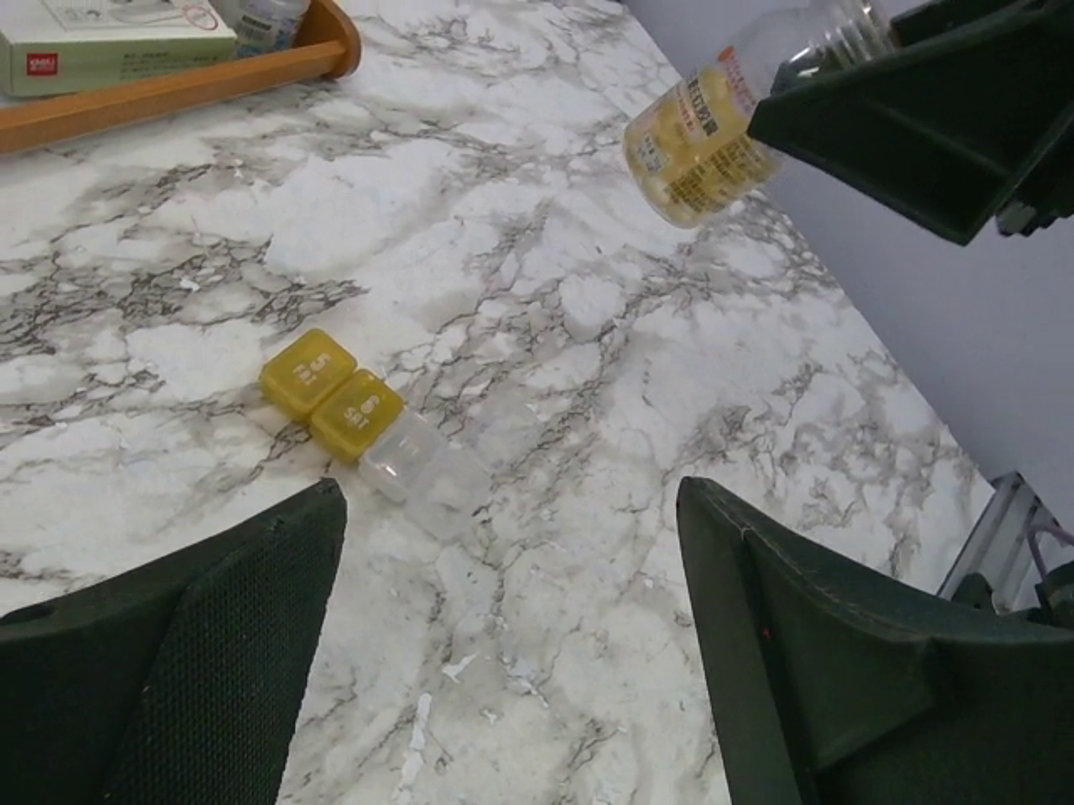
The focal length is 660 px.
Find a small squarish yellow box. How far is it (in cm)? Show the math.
Pixel: (334, 396)
Edges: (325, 447), (383, 383)
Span in pixels = sqrt((383 - 325)^2 + (447 - 383)^2) = 86 px
Real span: about 4.2 cm
Distance = focal length * real span / span in pixels = 660 * 4.2 / 86 = 32.2 cm
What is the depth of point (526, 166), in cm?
51.6
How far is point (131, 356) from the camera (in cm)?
28.6
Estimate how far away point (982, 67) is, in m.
0.188
